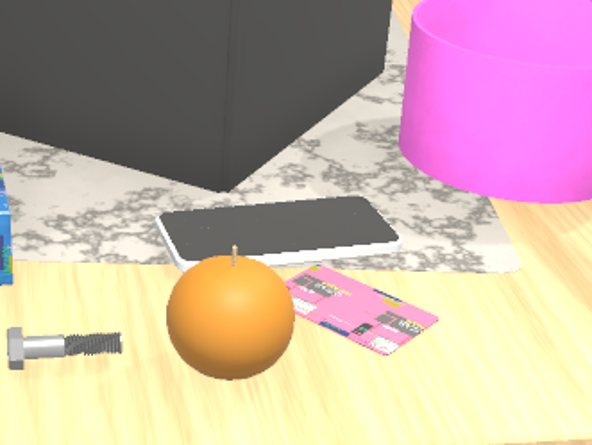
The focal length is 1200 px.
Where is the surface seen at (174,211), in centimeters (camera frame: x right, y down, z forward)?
(-7.6, -0.7, 74.4)

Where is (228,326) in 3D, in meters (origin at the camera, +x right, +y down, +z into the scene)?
(-0.032, 0.049, 0.567)

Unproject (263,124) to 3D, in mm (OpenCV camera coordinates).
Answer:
(-22, -66, 817)

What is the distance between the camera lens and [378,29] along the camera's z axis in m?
0.980

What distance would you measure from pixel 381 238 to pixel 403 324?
86mm

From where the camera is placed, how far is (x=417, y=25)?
0.825m

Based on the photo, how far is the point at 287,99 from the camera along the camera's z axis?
2.767ft

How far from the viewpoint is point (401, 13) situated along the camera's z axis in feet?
3.842

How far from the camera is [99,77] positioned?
79.7 centimetres

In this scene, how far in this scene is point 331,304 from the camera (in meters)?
0.673

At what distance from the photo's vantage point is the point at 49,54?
2.647ft

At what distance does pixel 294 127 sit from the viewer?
0.870m

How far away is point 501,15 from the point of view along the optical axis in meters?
0.925
